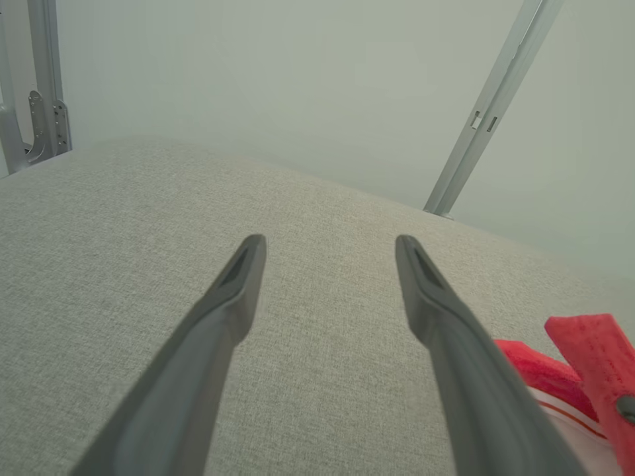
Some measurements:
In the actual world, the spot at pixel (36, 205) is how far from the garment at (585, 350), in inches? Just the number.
17.0
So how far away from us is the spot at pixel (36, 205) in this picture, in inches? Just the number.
11.2
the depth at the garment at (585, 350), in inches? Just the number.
7.0
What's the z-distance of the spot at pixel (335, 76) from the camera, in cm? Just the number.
69.4
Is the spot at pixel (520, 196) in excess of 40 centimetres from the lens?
yes
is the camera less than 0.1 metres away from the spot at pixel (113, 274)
no
